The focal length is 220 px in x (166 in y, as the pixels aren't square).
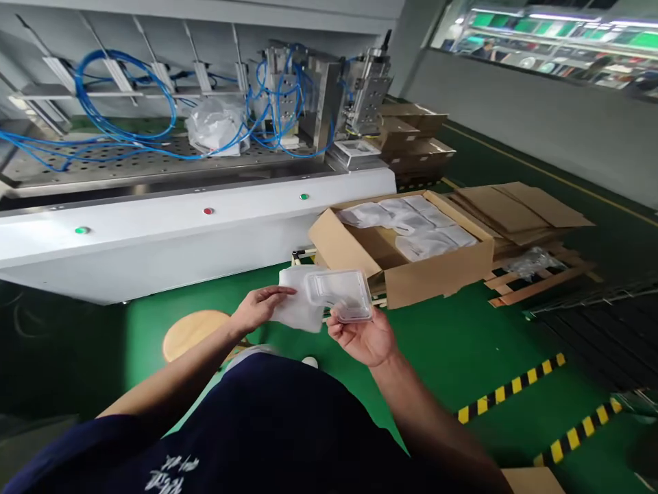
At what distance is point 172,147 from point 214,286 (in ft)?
3.84

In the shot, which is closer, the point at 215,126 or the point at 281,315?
the point at 281,315

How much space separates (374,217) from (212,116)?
0.74m

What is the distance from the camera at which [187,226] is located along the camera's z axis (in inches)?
27.66

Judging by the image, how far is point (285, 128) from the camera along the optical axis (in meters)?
0.85

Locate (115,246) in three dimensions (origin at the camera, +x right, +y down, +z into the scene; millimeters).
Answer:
(-716, -1, 663)

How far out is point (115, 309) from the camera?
137.1cm

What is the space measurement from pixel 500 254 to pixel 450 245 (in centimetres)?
124.1

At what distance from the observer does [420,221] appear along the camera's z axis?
0.85 m

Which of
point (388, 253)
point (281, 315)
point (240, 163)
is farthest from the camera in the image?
point (240, 163)

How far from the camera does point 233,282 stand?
61.88 inches

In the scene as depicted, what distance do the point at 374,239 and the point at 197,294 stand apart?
1401mm

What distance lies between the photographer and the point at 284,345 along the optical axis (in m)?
1.34

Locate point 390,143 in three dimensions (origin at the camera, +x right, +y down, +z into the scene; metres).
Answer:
(0.562, -1.275, 2.046)

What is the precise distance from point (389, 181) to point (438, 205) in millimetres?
247

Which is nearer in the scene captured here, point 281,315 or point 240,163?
point 281,315

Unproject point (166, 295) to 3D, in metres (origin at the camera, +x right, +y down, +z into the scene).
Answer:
(-1.145, 0.450, 1.421)

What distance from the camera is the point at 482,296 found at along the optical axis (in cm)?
200.4

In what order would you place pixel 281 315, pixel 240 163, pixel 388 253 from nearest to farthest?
pixel 281 315, pixel 388 253, pixel 240 163

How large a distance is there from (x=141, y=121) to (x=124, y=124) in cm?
6.9

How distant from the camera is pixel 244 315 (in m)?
0.35

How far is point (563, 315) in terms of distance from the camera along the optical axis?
1590mm
